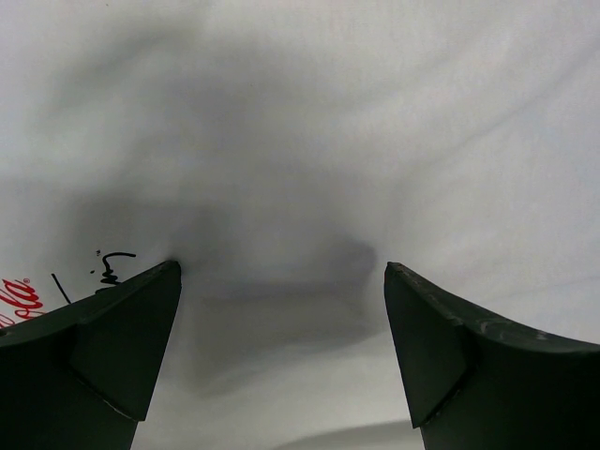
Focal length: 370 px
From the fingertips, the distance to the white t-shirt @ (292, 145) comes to 4.9 cm.
